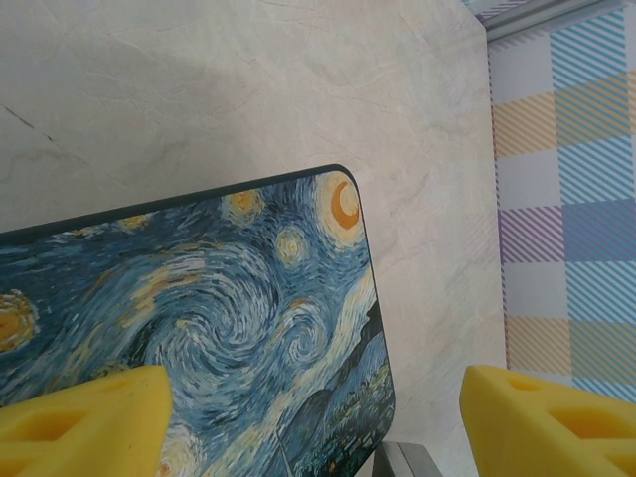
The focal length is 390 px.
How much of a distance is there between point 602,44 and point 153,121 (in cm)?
65.8

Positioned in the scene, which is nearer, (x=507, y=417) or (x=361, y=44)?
(x=507, y=417)

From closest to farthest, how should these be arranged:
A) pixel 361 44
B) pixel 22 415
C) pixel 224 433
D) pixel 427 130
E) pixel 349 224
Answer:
pixel 22 415
pixel 224 433
pixel 349 224
pixel 361 44
pixel 427 130

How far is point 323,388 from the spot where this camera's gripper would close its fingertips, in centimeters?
6.2

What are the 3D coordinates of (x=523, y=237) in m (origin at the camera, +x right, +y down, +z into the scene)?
(0.344, -0.005, 0.633)

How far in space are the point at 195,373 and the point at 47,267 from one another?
0.046m

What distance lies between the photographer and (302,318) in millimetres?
143

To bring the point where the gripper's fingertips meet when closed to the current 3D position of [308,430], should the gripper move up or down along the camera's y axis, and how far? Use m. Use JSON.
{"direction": "down", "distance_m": 0.035}

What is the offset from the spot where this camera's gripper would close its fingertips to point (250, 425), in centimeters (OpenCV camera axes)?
(-2.0, 2.3, 2.9)

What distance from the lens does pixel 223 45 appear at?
0.706 feet

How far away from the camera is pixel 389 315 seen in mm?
334

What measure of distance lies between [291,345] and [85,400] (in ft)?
0.247

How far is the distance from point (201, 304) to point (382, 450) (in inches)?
4.78

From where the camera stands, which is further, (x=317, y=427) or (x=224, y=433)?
(x=317, y=427)

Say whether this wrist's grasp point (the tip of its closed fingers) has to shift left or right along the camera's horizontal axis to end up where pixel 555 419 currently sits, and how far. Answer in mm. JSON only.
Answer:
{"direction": "right", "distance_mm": 40}

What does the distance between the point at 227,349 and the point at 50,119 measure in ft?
0.379

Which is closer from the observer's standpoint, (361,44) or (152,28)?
(152,28)

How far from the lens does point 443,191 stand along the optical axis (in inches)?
17.17

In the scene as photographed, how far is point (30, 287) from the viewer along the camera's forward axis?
80 millimetres

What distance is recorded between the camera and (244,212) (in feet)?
0.408

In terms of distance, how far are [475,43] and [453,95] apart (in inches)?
5.73

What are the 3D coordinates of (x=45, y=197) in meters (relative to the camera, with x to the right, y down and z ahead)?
(-0.102, -0.016, 0.148)

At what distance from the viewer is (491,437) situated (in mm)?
80

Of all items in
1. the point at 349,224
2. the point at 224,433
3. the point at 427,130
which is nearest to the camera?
the point at 224,433

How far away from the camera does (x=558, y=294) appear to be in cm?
60.2

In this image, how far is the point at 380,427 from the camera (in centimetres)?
17.7

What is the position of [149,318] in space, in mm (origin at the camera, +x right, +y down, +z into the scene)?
(-41, 20, 99)
